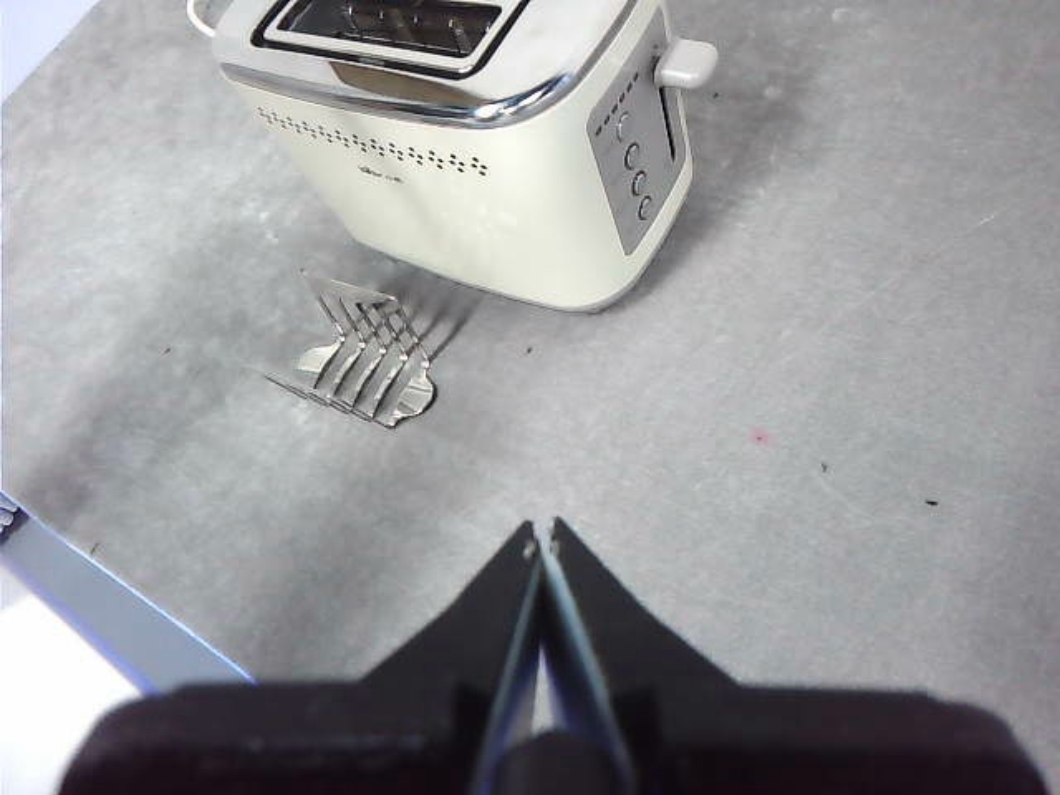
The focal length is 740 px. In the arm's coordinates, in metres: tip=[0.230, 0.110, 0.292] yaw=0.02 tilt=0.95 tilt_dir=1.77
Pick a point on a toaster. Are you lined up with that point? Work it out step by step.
Toaster: at (472, 139)
Spot straight below the gripper: (679, 765)
Offset right in the image ~ -0.061 m
Offset up in the image ~ 0.248 m
Image right, in the arm's axes = (cos(yaw), sin(yaw)) = (cos(0.02), sin(0.02)) = (1.000, 0.020)
Image up, in the arm's axes = (-sin(yaw), cos(yaw)) = (-0.020, 1.000)
Move = offset right * image right + offset up * image up = -0.061 * (1.000, 0.020) + 0.248 * (-0.020, 1.000) = (-0.066, 0.247) m
New position = tip + move = (0.230, 0.110) + (-0.066, 0.247) = (0.164, 0.357) m
Distance to move = sqrt((-0.066)**2 + 0.247**2) = 0.256 m
Lined up (within 0.02 m)? 0.256 >= 0.02, so no
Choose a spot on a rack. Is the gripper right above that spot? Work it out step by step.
Rack: at (366, 353)
Spot straight below the gripper: (679, 765)
Offset right in the image ~ -0.195 m
Offset up in the image ~ 0.262 m
Image right, in the arm's axes = (cos(yaw), sin(yaw)) = (cos(0.02), sin(0.02)) = (1.000, 0.020)
Image up, in the arm's axes = (-sin(yaw), cos(yaw)) = (-0.020, 1.000)
Move = offset right * image right + offset up * image up = -0.195 * (1.000, 0.020) + 0.262 * (-0.020, 1.000) = (-0.200, 0.258) m
New position = tip + move = (0.230, 0.110) + (-0.200, 0.258) = (0.030, 0.368) m
Distance to move = sqrt((-0.200)**2 + 0.258**2) = 0.326 m
Lined up (within 0.02 m)? 0.326 >= 0.02, so no
